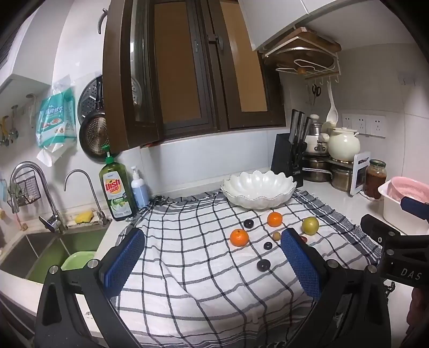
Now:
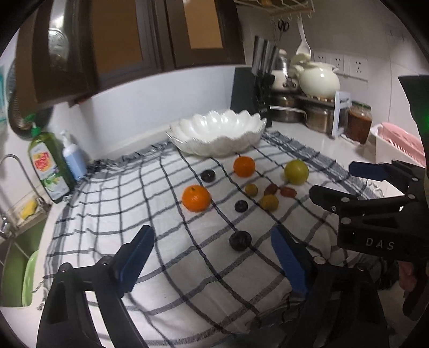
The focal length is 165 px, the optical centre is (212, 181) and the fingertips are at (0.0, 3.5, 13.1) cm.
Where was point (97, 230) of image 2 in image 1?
[161, 248]
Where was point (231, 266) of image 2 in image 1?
[255, 279]
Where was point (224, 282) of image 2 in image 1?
[249, 287]
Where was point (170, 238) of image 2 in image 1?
[219, 260]
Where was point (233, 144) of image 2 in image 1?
[269, 202]
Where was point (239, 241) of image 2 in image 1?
[262, 265]
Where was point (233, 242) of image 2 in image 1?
[259, 265]
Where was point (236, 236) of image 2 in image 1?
[261, 262]
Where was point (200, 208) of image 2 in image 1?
[241, 244]
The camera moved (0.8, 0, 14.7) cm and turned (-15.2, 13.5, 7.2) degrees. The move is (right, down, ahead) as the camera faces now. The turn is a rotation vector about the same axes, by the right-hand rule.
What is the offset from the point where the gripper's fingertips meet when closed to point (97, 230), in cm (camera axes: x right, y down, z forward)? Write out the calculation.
Same point in image 1: (161, 248)
Lens distortion: too large to triangulate
Estimated depth ≈ 25.5 cm
Right of the camera ≈ -22.6 cm
Down from the camera ≈ 9.5 cm
From the fingertips = (right, down, depth) - fingertips = (-22.6, 9.5, 25.5) - (0.0, 3.5, 13.1) = (-22.6, 6.0, 12.4) cm
Between the fingers? no
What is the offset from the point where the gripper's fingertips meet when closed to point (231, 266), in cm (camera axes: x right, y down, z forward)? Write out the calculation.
Same point in image 1: (255, 279)
Lens distortion: too large to triangulate
Estimated depth ≈ 18.4 cm
Right of the camera ≈ 2.3 cm
Down from the camera ≈ 10.5 cm
From the fingertips = (right, down, depth) - fingertips = (2.3, 10.5, 18.4) - (0.0, 3.5, 13.1) = (2.3, 7.0, 5.3) cm
Between the fingers? no
